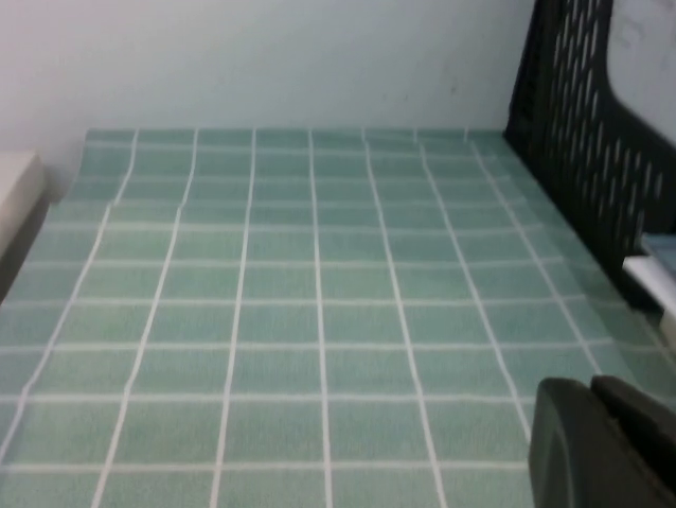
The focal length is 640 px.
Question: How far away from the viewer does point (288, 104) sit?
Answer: Close to 56.9 cm.

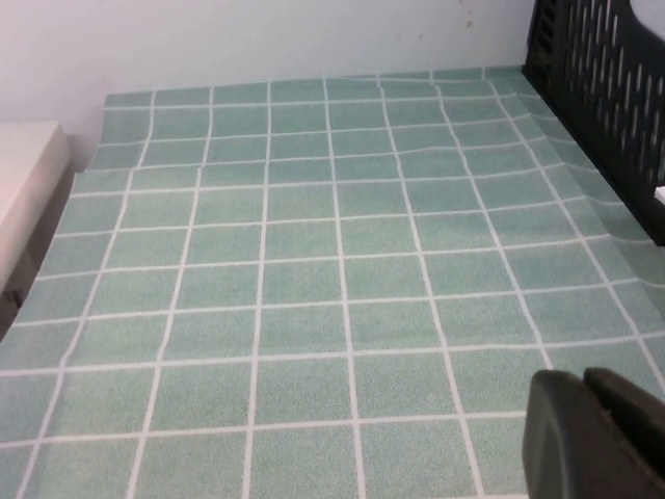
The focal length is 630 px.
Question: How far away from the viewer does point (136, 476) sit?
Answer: Close to 26.7 cm.

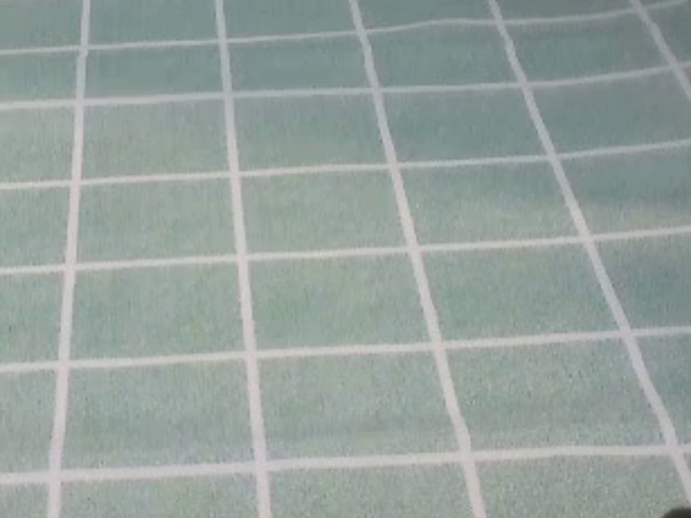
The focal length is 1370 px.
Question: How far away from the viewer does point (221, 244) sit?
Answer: Close to 38.1 cm.

